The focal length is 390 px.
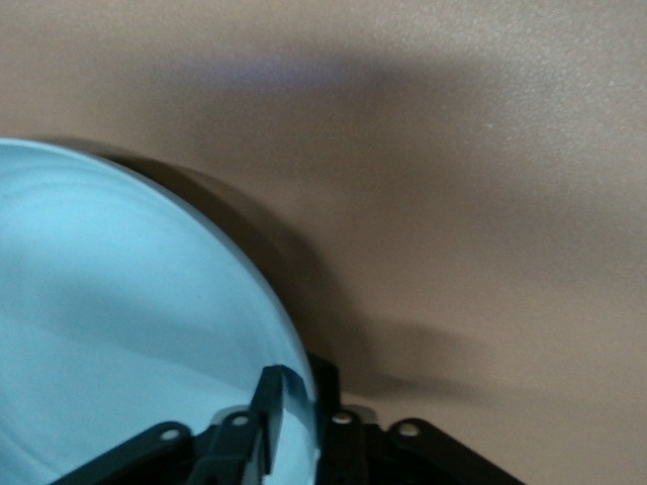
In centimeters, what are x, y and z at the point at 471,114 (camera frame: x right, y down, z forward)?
(4.2, -3.8, 11.3)

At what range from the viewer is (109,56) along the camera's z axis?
12.8 cm

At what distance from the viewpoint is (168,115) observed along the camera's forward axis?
13.1cm

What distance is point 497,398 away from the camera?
0.143m

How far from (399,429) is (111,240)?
11.8 centimetres

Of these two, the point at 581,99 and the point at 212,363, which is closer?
the point at 581,99

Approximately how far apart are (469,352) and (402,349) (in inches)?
0.92

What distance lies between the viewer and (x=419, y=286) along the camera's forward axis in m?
0.134

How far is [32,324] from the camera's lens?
0.166 meters

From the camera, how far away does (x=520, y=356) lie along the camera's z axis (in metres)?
0.136

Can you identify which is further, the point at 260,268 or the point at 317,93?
the point at 260,268

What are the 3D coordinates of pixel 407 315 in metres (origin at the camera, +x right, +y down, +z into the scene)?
(0.029, 0.026, 0.139)

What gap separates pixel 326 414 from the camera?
12.2 cm

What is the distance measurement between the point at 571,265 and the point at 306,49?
4.14 inches

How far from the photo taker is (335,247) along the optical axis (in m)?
0.136

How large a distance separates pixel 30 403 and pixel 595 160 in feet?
0.809

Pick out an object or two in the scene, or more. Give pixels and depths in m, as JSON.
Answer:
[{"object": "blue plate", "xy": [131, 323], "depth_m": 0.155}]

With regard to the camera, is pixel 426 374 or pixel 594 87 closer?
pixel 594 87
